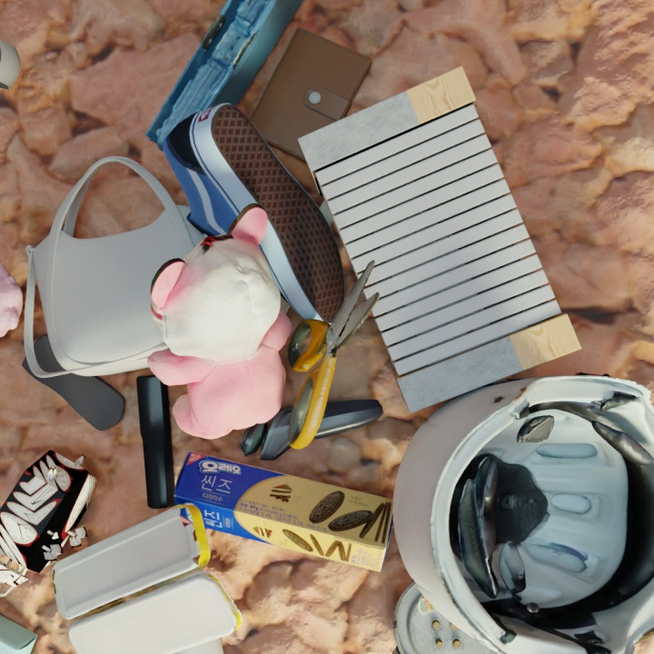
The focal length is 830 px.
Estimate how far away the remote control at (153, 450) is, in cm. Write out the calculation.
Edges: (151, 375), (160, 508)
Actual span across the line of sight: about 13.7 cm
Span in pixels = sqrt((160 - 151)^2 + (508 - 375)^2) = 133 px
Distance from the camera = focal length * actual span / span in pixels = 830 * 13.7 / 133 = 85.5 cm
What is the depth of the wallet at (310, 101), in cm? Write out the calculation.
Edges: (338, 44), (282, 151)
Actual span across the line of sight: about 12.3 cm
Span in pixels = sqrt((338 - 282)^2 + (151 - 44)^2) = 121 px
Distance from the camera = focal length * actual span / span in pixels = 830 * 12.3 / 121 = 84.4 cm
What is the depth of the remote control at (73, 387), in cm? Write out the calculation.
Edges: (34, 348), (122, 416)
Actual span across the line of sight: about 11.8 cm
Span in pixels = sqrt((122 - 34)^2 + (416 - 348)^2) = 111 px
Distance from the camera = focal length * actual span / span in pixels = 830 * 11.8 / 111 = 88.2 cm
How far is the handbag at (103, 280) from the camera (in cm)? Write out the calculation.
Edges: (112, 156), (112, 375)
Actual span across the line of sight: about 22.0 cm
Span in pixels = 375 - 156 = 219 px
Distance from the camera = focal length * actual span / span in pixels = 830 * 22.0 / 219 = 83.4 cm
